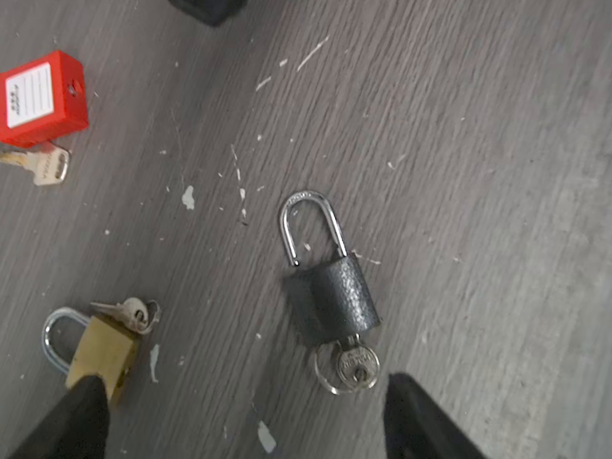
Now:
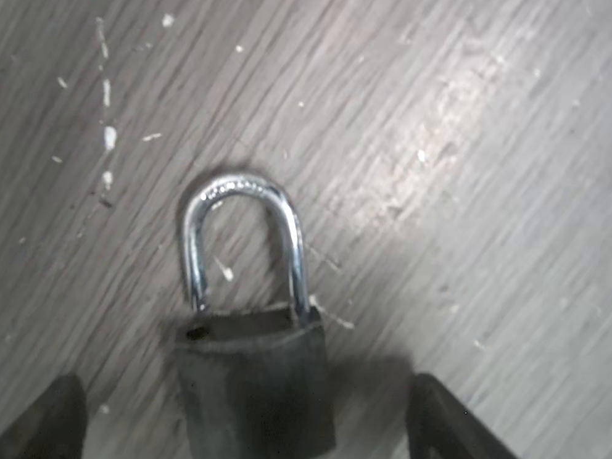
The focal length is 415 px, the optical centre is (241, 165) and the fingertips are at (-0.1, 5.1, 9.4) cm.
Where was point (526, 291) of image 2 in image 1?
[474, 222]
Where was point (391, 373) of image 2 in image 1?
[411, 286]
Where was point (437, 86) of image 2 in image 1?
[388, 131]
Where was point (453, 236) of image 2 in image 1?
[420, 201]
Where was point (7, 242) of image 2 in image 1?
[204, 252]
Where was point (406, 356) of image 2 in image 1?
[416, 274]
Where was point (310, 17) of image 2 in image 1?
[319, 118]
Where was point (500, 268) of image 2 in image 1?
[454, 212]
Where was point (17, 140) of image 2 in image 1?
[204, 204]
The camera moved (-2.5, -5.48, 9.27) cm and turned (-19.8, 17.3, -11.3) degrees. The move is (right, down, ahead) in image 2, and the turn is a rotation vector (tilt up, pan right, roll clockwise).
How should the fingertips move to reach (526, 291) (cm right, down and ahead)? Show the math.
In image 1: (474, 222)
Lens distortion: small
With the camera's turn undone = (474, 222) rotated by (19.8, -17.3, 11.3) degrees = (329, 107)
Disparity in x = 329 - 526 = -197 px
Pixels from centre = 329 - 241 = 88 px
Depth = (focal length * move right - pixels from centre * move ahead) / disparity = (415 * (-2.5) - 88 * 9.27) / (-197) = (-1037.5 - 815.76) / (-197) = -1853.26 / (-197) = 9.4 cm
Right of the camera ~ 6.5 cm
Down from the camera ~ 2.7 cm
From the fingertips = (right, down, depth) - fingertips = (6.5, 2.7, 9.4) - (-0.1, 5.1, 9.4) = (6.6, -2.4, 0.0) cm
Between the fingers? no
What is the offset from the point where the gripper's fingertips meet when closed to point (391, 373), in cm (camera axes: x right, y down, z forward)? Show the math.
In image 1: (411, 286)
Lens distortion: small
With the camera's turn undone = (411, 286) rotated by (19.8, -17.3, 11.3) degrees = (262, 152)
Disparity in y = 152 - 373 = -221 px
Pixels from centre = 152 - 165 = -13 px
Depth = (focal length * move down - pixels from centre * move ahead) / disparity = (415 * (-5.48) - (-13) * 9.27) / (-221) = (-2274.2 - (-120.51)) / (-221) = -2153.69 / (-221) = 9.7 cm
Right of the camera ~ 3.5 cm
Down from the camera ~ 4.6 cm
From the fingertips = (right, down, depth) - fingertips = (3.5, 4.6, 9.7) - (-0.1, 5.1, 9.4) = (3.6, -0.5, 0.3) cm
Between the fingers? maybe
